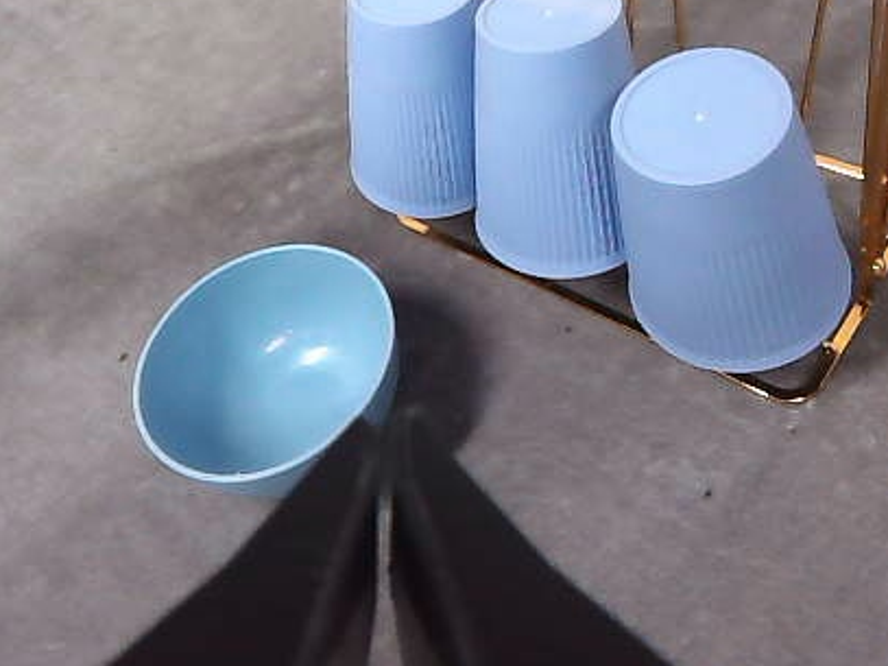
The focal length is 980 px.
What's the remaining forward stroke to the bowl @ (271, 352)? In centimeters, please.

About 31.1 cm.

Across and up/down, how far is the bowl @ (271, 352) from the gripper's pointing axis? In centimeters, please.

Left: 5.2 cm, down: 16.1 cm.

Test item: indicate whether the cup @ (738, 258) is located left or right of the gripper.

Right.

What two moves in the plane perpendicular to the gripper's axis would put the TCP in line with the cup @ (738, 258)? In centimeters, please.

Right: 11.7 cm, down: 5.8 cm.

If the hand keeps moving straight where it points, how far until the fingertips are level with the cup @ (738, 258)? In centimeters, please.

About 19.1 cm.

